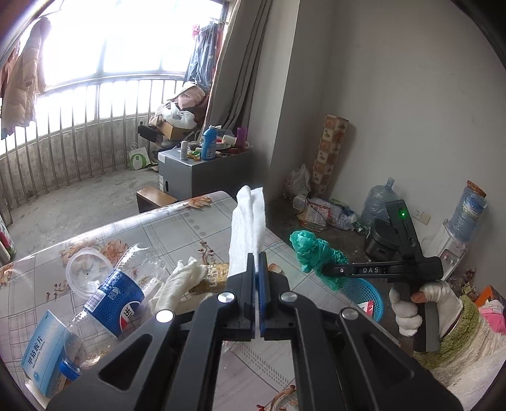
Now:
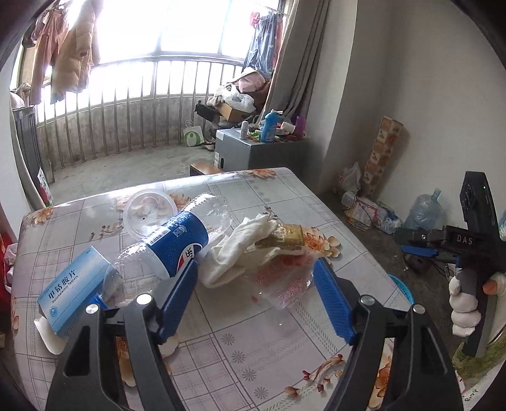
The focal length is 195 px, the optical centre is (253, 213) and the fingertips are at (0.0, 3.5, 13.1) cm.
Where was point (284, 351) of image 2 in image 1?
[235, 389]
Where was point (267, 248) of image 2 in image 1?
[201, 294]
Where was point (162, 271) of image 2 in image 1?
[109, 331]
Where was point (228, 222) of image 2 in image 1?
[162, 270]
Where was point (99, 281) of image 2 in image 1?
[61, 347]
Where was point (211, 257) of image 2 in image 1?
[149, 311]
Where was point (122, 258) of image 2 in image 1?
[75, 322]
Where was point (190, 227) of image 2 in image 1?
[122, 287]
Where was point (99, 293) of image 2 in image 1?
[64, 359]
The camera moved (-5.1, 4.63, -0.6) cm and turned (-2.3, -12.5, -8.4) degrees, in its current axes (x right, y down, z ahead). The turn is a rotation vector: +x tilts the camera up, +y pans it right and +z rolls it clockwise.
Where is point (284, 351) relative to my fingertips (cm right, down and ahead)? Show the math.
Match in image 1: (235, 389)
Lens distortion: too large to triangulate
Estimated depth ≈ 17.8 cm
Right of the camera ≈ 3.6 cm
Down from the camera ≈ 15.5 cm
From the fingertips = (right, down, depth) - fingertips = (3.6, 15.5, 17.8) - (0.0, 3.5, 13.1) = (3.6, 12.0, 4.7) cm
Would closing now pinch that exact spot? no
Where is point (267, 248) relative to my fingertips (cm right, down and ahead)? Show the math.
Match in image 1: (201, 294)
Lens distortion: too large to triangulate
Estimated depth ≈ 26.9 cm
Right of the camera = (x - centre x) · depth / focal length = (267 - 253) · 26.9 / 195 = 1.9 cm
Down from the camera = (y - centre y) · depth / focal length = (248 - 213) · 26.9 / 195 = 4.8 cm
From the fingertips = (right, down, depth) - fingertips = (1.9, 4.8, 26.9) - (0.0, 3.5, 13.1) = (1.9, 1.3, 13.8) cm
Would closing now pinch that exact spot? no
